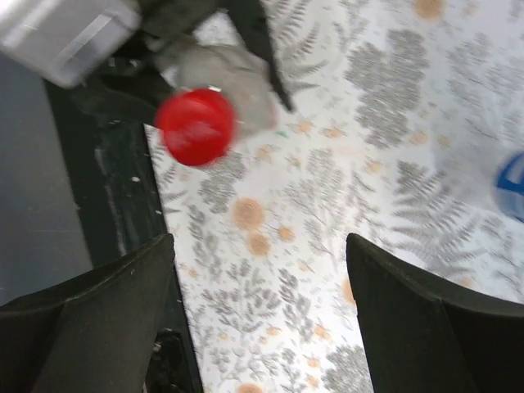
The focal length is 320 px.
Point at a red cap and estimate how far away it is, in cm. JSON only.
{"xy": [195, 119], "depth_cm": 12.0}
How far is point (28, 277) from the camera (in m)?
0.47
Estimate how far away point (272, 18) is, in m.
0.37
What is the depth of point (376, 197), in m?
0.38
